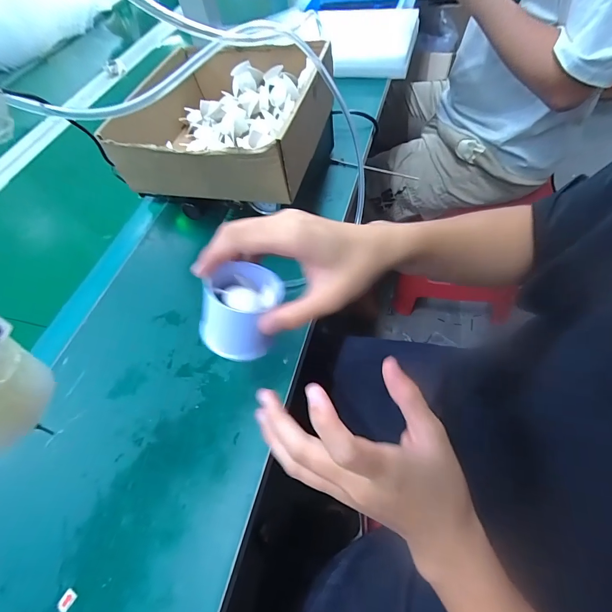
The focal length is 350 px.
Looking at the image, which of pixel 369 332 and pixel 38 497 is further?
pixel 369 332

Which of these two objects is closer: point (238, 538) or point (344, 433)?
point (344, 433)

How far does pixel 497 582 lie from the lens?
0.683ft

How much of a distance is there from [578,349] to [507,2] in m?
0.536

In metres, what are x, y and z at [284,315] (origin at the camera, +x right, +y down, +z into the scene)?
(-0.014, 0.007, 0.233)

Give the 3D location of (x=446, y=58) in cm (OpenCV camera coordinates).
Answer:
(48.8, -86.0, 120.1)

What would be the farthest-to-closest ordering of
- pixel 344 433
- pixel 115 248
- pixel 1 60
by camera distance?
pixel 1 60, pixel 115 248, pixel 344 433

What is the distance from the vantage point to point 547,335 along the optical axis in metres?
0.270

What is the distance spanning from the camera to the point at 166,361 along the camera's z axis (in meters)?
0.343

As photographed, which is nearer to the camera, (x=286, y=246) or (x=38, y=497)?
(x=286, y=246)

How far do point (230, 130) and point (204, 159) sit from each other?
105mm

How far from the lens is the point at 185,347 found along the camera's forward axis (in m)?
0.348

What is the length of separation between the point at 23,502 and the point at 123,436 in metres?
0.086

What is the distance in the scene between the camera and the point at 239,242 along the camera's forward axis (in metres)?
0.226

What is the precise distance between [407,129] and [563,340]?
0.828m

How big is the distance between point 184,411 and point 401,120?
88.6 cm

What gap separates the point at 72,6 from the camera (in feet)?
2.967

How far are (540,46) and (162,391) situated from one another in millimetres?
682

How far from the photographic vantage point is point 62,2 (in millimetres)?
880

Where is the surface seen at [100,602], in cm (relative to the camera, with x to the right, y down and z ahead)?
(-14.5, 20.9, 24.5)

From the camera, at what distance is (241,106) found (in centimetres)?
40.3

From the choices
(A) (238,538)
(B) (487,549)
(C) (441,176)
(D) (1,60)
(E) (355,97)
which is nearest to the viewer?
(B) (487,549)

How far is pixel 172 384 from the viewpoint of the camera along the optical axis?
0.328 m
